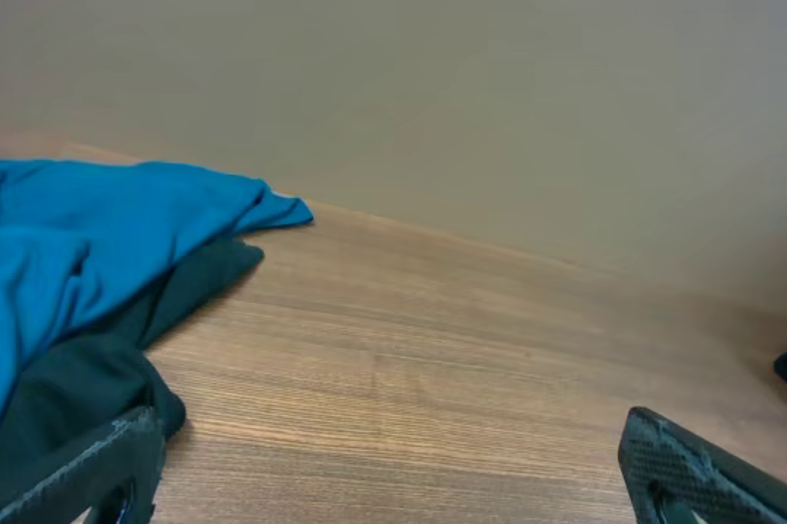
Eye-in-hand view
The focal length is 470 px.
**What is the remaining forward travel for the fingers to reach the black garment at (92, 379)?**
It's 5 in.

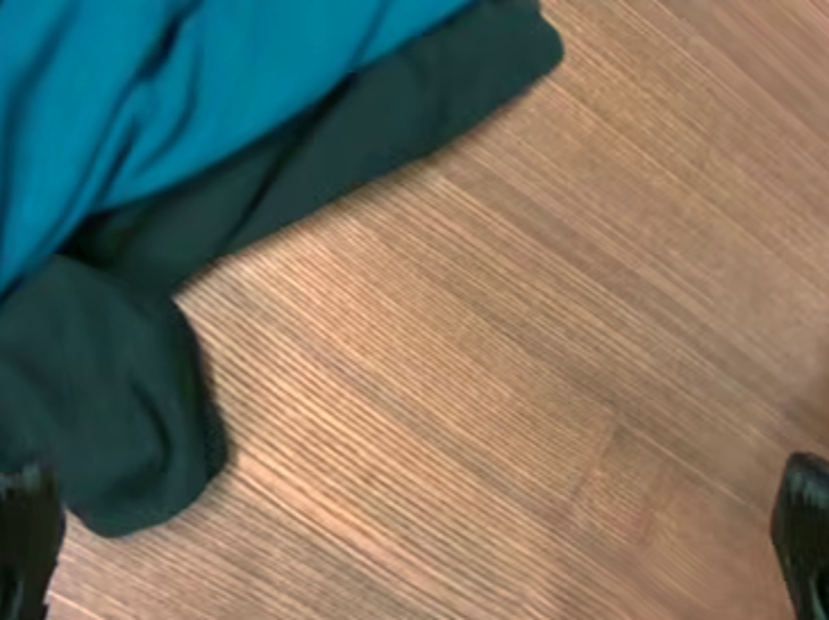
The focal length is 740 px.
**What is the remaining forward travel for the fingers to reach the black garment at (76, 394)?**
It's 4 in.

